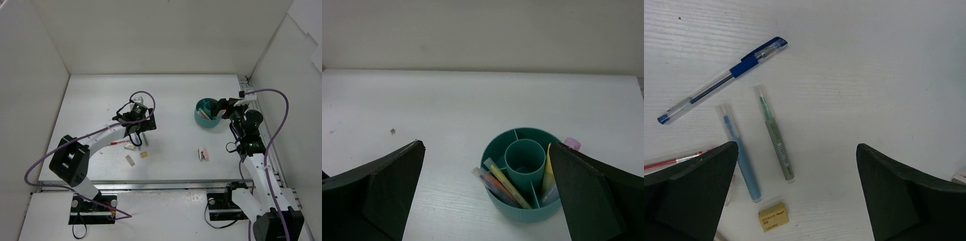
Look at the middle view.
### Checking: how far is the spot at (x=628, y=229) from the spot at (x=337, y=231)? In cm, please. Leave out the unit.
9.2

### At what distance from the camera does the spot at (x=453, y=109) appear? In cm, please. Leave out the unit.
58.8

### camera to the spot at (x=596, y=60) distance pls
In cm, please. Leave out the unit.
54.8

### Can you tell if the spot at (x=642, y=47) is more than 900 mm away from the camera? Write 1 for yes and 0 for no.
0

